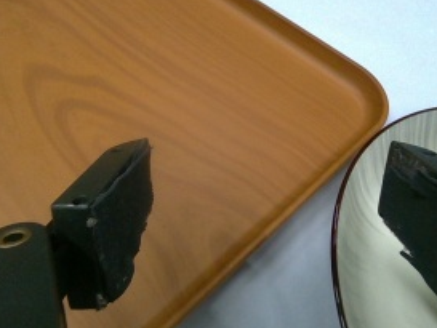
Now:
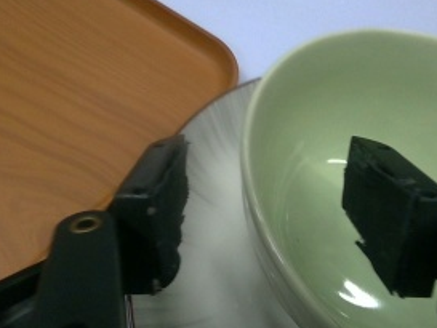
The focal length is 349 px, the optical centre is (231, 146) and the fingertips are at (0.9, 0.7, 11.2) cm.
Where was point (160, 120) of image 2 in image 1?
[314, 144]
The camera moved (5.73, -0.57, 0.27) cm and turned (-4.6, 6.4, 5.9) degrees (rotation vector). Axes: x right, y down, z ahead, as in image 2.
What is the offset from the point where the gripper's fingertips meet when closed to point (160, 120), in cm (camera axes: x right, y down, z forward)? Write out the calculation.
Same point in image 1: (314, 144)
Lens distortion: small
Without the rotation = (314, 144) rotated by (4.6, -6.4, -5.9) degrees = (272, 110)
Shift in x = 272 - 160 = 112 px
Pixels from centre = 272 - 231 = 41 px
Depth = (focal length × move right - pixels from centre × move ahead) / shift = (349 × 5.73 - 41 × 0.27) / 112 = (1999.77 - 11.07) / 112 = 1988.7 / 112 = 17.8 cm
Right of the camera = (x - centre x) × depth / focal length = (160 - 231) × 17.8 / 349 = -3.6 cm
Down from the camera = (y - centre y) × depth / focal length = (120 - 146) × 17.8 / 349 = -1.3 cm
Offset = (right, down, depth) - fingertips = (-3.6, -1.3, 17.8) - (0.9, 0.7, 11.2) = (-4.5, -2.0, 6.6) cm
Is that point where the fingertips would close? no
